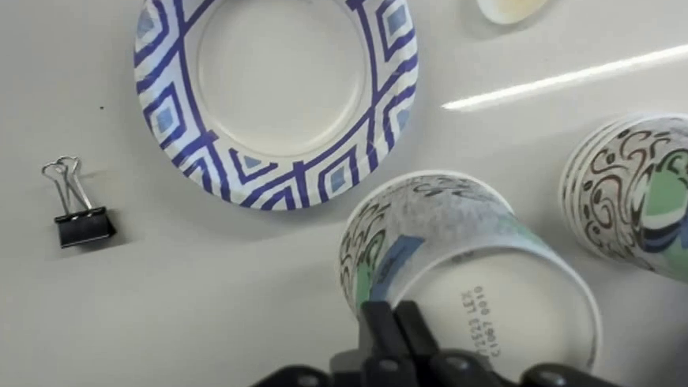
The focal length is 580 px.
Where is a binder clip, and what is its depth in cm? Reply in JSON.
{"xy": [85, 226], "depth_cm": 36.3}
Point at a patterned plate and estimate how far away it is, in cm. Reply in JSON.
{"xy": [275, 60], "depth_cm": 33.6}
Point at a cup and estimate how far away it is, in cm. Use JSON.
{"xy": [675, 188], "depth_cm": 26.3}
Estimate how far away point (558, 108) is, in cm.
34.1
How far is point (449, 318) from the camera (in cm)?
17.5
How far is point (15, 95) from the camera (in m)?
0.352
